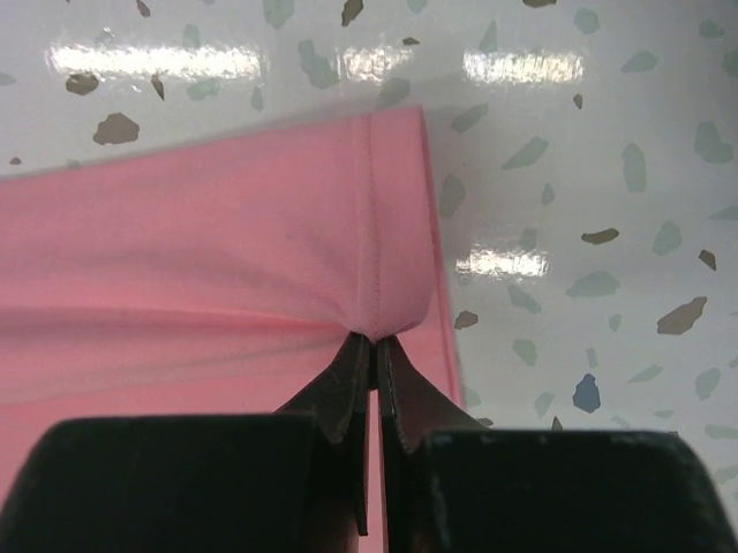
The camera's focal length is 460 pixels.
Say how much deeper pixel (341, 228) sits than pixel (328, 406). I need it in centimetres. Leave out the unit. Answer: 10
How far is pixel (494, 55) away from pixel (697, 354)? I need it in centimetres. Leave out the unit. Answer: 16
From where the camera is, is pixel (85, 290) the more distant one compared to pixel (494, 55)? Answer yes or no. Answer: Yes
